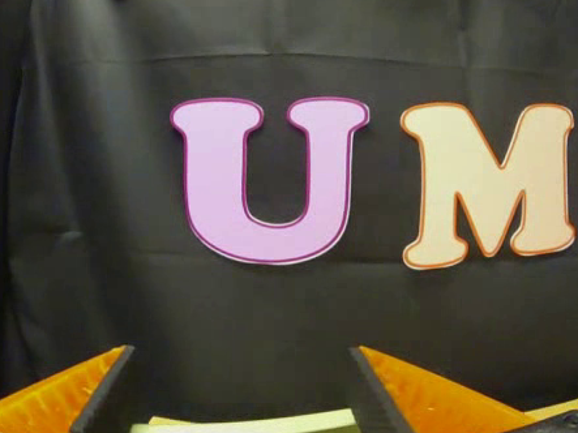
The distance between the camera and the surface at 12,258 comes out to 664 mm.
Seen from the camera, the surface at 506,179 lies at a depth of 616 mm.
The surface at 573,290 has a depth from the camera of 627 mm.
